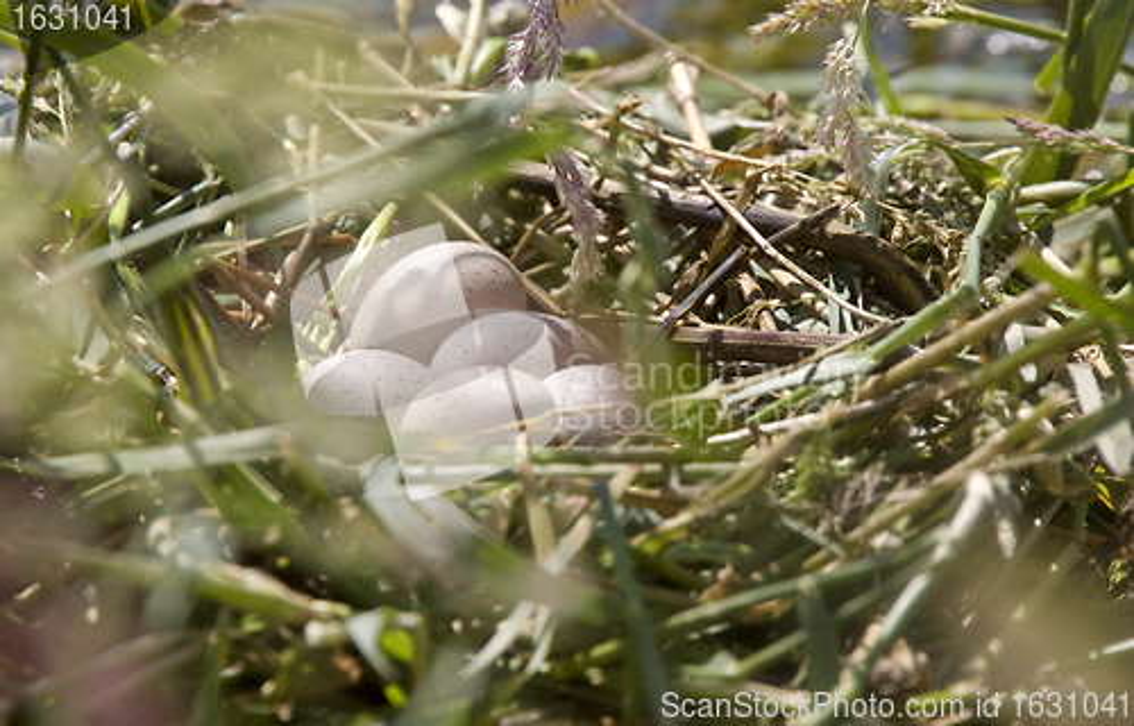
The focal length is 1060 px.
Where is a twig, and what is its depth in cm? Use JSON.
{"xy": [763, 221], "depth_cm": 32.7}
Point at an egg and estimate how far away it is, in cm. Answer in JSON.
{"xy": [518, 345], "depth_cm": 29.7}
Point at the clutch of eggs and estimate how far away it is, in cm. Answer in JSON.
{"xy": [468, 357], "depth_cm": 29.5}
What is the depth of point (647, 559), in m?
0.228
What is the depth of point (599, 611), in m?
0.217
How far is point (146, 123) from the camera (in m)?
0.342
